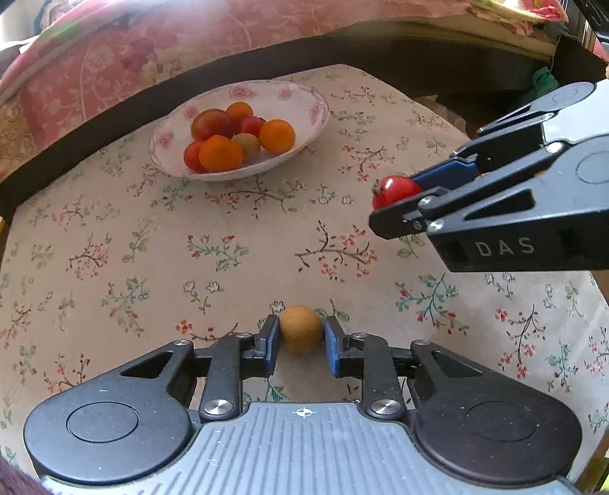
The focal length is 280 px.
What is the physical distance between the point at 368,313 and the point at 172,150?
24.2 centimetres

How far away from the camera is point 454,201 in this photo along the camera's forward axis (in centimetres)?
9.7

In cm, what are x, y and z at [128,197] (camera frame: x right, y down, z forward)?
(-18.1, -6.1, 24.9)

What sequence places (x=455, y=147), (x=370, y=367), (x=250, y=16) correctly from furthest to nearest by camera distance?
(x=250, y=16)
(x=455, y=147)
(x=370, y=367)

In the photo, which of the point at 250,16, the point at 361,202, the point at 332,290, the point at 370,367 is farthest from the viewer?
the point at 250,16

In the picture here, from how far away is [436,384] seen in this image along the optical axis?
6.2 cm

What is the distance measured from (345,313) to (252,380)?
7.1 centimetres

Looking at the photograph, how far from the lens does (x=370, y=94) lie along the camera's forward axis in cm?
32.8

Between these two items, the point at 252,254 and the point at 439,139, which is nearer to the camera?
the point at 252,254

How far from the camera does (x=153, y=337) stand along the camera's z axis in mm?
169

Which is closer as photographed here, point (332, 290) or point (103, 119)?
point (332, 290)

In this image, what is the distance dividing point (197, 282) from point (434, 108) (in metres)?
0.818

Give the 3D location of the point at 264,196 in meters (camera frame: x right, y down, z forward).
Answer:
(-0.034, -0.052, 0.236)

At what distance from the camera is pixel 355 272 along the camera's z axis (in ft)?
0.632

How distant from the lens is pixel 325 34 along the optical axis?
34.5 centimetres

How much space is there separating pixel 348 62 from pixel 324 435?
51.4 cm

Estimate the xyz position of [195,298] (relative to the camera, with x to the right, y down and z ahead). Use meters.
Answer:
(-0.075, 0.029, 0.186)

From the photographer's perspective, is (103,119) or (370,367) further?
(103,119)

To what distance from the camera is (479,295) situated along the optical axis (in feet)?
0.580

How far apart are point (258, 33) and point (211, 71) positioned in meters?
0.088

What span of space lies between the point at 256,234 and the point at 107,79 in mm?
315

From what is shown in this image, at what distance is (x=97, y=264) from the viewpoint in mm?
204

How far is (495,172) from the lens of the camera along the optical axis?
85mm
